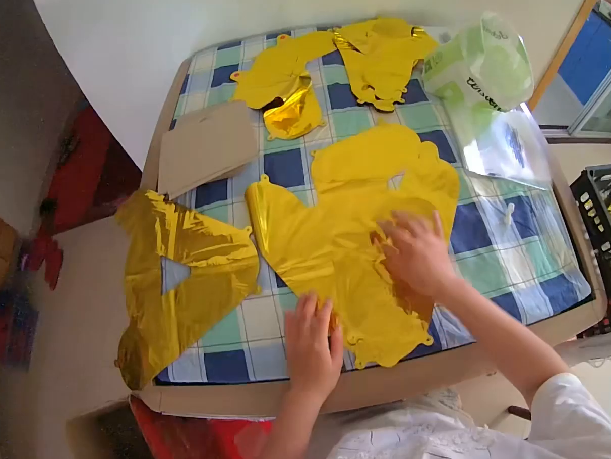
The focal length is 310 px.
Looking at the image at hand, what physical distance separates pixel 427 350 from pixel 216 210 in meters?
0.431

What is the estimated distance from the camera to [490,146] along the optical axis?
1.775 feet

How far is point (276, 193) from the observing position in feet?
1.791

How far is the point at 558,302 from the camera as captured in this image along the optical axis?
39.8 cm

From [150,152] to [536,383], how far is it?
846 mm

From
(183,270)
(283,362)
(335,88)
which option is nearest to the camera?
(283,362)

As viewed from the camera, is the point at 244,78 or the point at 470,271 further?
the point at 244,78

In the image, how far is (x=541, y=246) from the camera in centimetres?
45.4

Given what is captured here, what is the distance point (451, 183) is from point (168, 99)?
0.715m

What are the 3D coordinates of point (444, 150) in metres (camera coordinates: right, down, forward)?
(0.264, -0.158, 0.548)

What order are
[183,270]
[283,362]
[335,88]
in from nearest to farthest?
[283,362]
[183,270]
[335,88]

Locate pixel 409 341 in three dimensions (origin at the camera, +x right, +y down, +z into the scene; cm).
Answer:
(14.8, 16.5, 41.6)

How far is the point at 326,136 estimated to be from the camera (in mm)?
590

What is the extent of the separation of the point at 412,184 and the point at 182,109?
22.73 inches

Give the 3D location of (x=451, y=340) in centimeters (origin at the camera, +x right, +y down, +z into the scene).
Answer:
(21.5, 17.0, 41.0)

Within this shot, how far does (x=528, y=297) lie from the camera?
409 mm

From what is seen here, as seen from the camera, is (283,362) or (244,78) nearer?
(283,362)

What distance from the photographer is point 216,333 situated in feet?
1.533

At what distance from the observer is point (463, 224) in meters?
0.488

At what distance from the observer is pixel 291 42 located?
756mm

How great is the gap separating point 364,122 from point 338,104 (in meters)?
0.076

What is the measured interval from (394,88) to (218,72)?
0.465 meters

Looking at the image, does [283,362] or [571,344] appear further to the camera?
[571,344]
